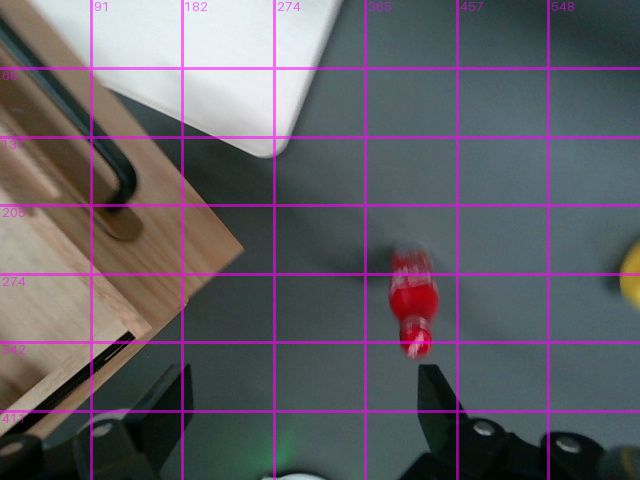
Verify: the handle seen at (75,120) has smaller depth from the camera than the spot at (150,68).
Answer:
yes
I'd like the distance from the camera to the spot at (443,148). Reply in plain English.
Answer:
About 457 mm from the camera.
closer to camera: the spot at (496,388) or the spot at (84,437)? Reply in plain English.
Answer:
The spot at (84,437) is closer.
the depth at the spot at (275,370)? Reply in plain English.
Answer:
Maybe 620 mm.
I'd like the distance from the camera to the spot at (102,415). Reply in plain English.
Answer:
Maybe 735 mm.
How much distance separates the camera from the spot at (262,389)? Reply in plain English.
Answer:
I'd say 640 mm.
